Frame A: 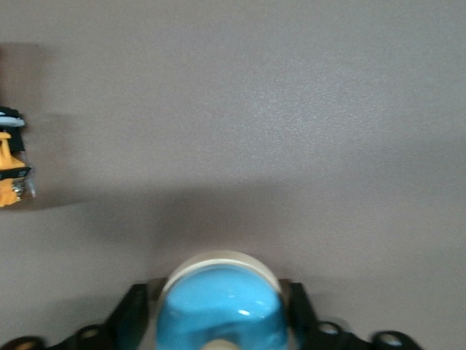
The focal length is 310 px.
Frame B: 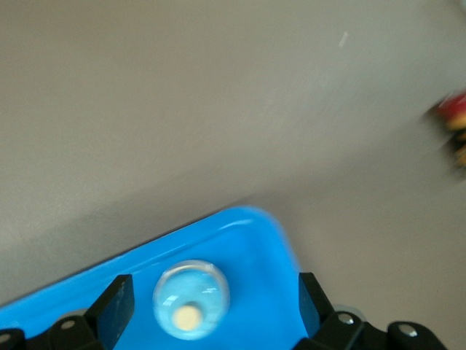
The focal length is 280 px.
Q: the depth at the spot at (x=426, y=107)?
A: 11 inches
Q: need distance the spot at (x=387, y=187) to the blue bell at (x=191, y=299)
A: 8 inches
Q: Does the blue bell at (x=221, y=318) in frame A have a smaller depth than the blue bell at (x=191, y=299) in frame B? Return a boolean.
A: true
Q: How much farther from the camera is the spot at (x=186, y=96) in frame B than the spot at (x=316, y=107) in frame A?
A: 4 inches
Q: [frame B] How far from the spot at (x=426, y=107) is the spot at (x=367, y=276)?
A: 7 inches
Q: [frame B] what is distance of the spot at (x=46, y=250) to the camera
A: 10 inches
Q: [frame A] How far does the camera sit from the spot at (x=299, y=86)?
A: 6 inches
